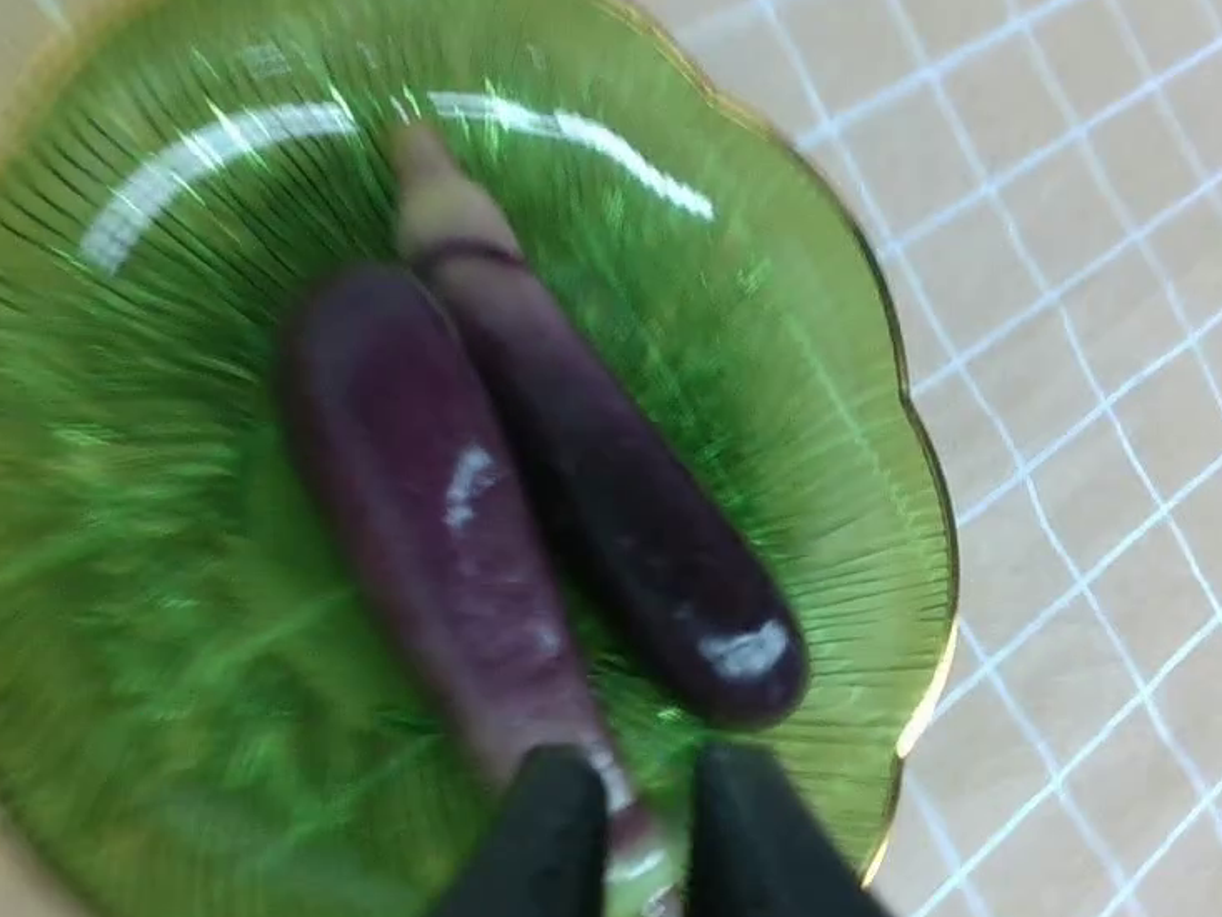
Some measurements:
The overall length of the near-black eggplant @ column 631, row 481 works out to 15.2 cm.
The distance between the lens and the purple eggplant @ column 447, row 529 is 30.7 cm.
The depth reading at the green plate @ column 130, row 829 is 29.7 cm.
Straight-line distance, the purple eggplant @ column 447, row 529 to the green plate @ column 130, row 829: 8.5 cm.
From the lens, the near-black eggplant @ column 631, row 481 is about 32.9 cm away.
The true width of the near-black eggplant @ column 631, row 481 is 2.8 cm.
